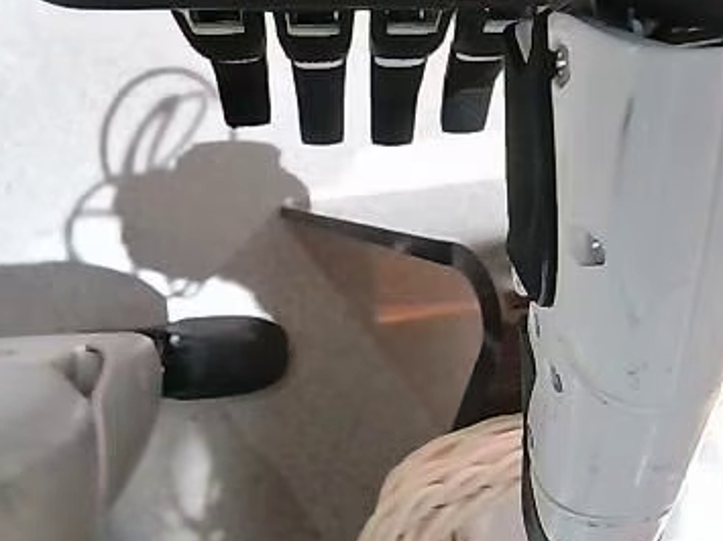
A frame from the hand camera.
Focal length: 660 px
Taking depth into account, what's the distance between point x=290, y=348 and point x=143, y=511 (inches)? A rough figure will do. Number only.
7

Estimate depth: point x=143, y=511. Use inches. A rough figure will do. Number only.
22

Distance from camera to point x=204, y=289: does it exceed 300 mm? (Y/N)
Y

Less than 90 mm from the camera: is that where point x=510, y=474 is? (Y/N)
N

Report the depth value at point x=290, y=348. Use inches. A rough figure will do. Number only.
23

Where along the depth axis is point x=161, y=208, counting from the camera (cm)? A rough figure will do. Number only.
54

